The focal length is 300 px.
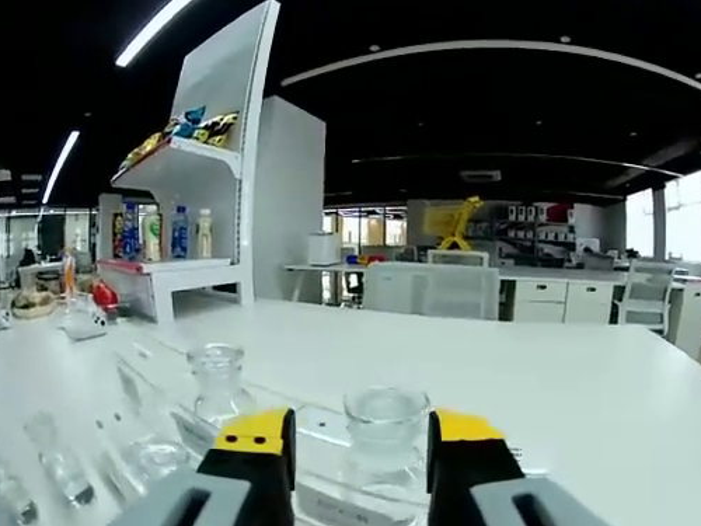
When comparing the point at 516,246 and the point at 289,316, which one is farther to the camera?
the point at 516,246

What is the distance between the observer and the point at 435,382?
0.44m

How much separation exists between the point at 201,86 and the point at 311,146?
2.32m

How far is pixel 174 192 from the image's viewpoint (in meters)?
1.11

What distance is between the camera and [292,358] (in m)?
0.55

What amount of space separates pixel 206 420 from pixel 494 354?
553 mm

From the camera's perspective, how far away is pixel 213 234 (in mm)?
1012

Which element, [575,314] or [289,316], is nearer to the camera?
[289,316]

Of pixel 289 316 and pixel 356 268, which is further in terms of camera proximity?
pixel 356 268

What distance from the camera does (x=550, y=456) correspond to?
214 mm

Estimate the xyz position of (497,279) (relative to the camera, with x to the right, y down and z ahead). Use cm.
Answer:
(45.4, 5.1, 84.0)

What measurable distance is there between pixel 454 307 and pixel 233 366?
2.696 ft

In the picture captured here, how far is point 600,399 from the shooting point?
29.2cm

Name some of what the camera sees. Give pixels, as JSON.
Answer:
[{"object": "clear glass reagent bottle", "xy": [383, 446]}, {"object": "clear acrylic reagent rack", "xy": [338, 505]}]

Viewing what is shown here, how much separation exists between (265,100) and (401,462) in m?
3.31

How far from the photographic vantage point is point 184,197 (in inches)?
42.63

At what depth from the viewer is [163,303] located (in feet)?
2.37

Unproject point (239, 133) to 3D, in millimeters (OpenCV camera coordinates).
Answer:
(-413, -475, 963)
